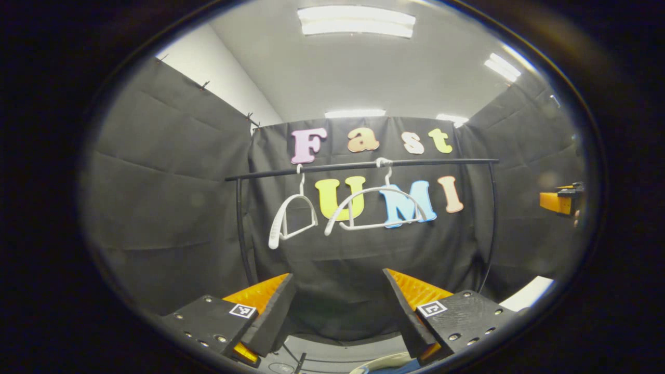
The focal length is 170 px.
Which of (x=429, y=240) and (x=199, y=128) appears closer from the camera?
(x=199, y=128)

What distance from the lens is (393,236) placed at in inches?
40.36

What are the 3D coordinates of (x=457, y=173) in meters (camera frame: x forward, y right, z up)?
(1.115, 1.060, 0.151)

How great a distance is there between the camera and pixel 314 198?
120.7 cm

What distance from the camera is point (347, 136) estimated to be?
1.33 m

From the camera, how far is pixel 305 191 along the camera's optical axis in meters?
1.22

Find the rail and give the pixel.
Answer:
(363, 166)

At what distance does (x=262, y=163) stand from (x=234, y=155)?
0.25 m

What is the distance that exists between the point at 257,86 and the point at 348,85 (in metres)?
1.54

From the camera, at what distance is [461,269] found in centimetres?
91.5

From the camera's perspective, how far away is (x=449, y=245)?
966mm

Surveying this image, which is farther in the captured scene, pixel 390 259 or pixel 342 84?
pixel 342 84

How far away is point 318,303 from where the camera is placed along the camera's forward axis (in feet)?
2.98

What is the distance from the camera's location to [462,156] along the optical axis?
1148 millimetres

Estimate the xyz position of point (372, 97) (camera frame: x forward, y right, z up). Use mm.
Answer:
(2509, 701, 1870)

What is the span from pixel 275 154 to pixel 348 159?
61.3 cm

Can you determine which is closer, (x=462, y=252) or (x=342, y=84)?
(x=462, y=252)

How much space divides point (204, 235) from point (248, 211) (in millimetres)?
468
